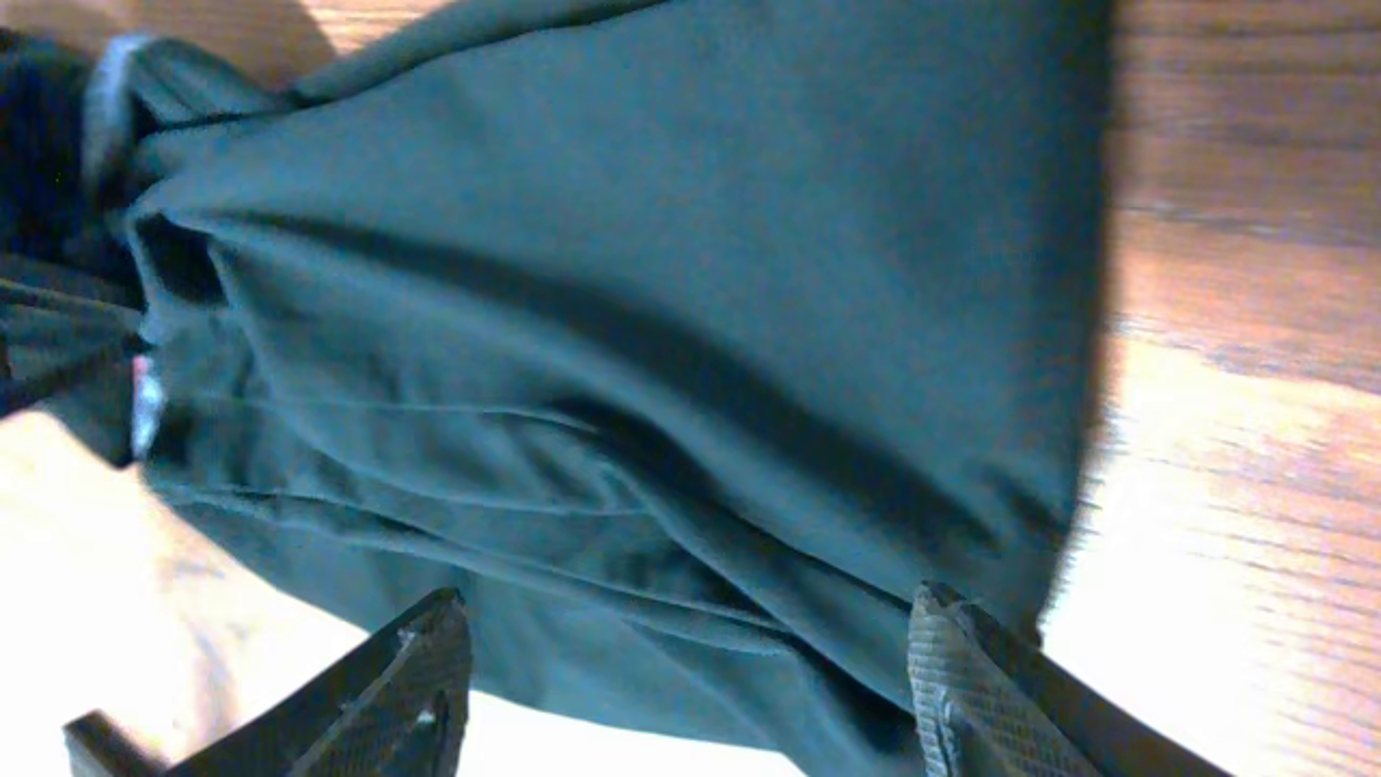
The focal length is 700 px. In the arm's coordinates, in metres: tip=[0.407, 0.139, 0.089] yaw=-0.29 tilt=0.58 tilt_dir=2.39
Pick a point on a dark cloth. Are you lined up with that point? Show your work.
Dark cloth: pixel (646, 303)
Where the gripper would land: (877, 467)
Offset right in the picture ≈ -0.067 m
Offset up in the picture ≈ 0.039 m
Picture right, in the arm's axes = (cos(yaw), sin(yaw)) = (cos(-0.29), sin(-0.29)) = (0.958, -0.286)
Picture up, in the arm's axes = (-sin(yaw), cos(yaw)) = (0.286, 0.958)
Move = offset right * picture right + offset up * picture up = -0.067 * (0.958, -0.286) + 0.039 * (0.286, 0.958) = (-0.053, 0.057) m
New position = tip + move = (0.407, 0.139) + (-0.053, 0.057) = (0.354, 0.196) m
Length of the move = sqrt((-0.053)^2 + 0.057^2) = 0.078 m
Lined up (within 0.02 m)? 0.078 >= 0.02, so no
